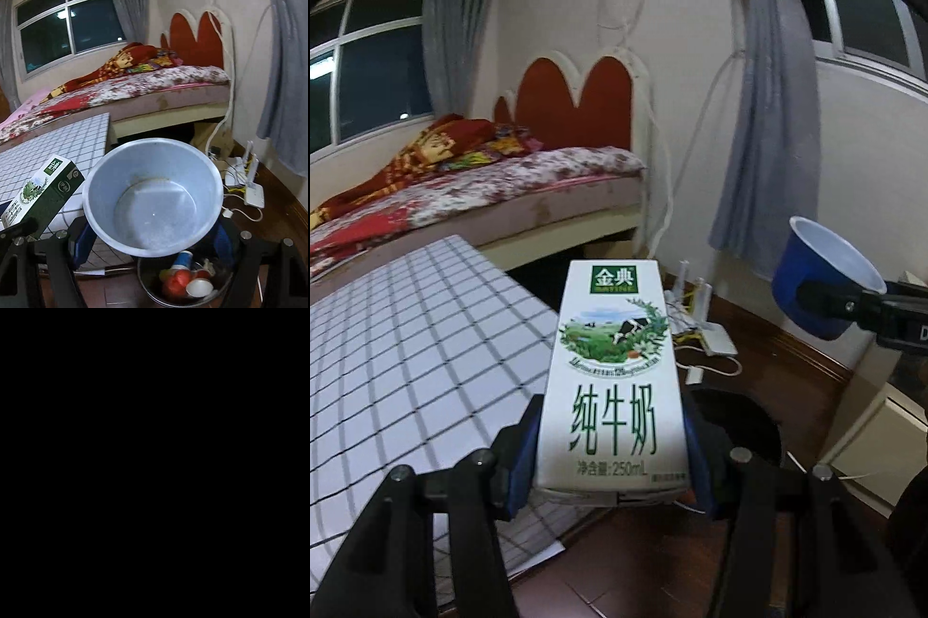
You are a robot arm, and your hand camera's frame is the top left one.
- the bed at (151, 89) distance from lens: 74.3 centimetres.
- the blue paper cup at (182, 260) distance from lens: 40.2 centimetres.
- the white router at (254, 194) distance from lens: 65.3 centimetres.
